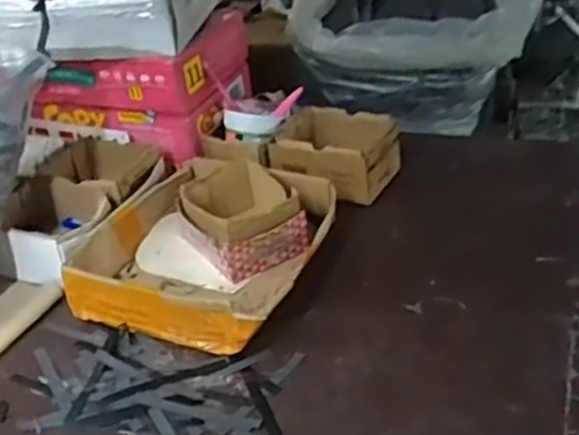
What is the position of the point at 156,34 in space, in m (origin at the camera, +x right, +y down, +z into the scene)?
(-0.187, -0.257, 1.049)

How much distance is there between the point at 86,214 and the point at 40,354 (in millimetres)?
245

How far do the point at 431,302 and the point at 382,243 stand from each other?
5.22 inches

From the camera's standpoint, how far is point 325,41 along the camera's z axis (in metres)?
1.273

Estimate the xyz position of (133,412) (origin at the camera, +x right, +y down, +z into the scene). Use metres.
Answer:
(-0.163, 0.204, 0.774)

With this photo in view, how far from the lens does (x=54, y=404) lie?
2.605 feet

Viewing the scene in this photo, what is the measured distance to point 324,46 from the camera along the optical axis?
1.279 meters

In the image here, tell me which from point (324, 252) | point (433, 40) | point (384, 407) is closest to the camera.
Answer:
point (384, 407)

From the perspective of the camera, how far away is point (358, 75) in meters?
1.309

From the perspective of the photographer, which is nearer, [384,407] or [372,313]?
[384,407]

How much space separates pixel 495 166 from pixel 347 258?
1.433 feet

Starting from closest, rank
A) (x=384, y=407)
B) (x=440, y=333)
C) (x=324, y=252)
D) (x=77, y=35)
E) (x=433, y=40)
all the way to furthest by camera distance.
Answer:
(x=384, y=407), (x=440, y=333), (x=324, y=252), (x=77, y=35), (x=433, y=40)

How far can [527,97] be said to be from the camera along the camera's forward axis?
5.743 feet

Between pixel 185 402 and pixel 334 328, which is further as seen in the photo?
pixel 334 328

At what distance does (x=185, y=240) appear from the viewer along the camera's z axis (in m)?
1.028

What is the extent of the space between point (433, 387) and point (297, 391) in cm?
14.0

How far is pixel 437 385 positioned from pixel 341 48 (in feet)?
2.251

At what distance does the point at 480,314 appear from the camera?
84.0 cm

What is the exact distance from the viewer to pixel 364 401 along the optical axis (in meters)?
0.764

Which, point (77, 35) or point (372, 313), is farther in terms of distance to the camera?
point (77, 35)

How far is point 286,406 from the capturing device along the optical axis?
0.765 meters

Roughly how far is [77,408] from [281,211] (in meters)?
0.334

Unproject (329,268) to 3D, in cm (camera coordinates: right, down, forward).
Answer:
(4.9, 6.4, 92.8)
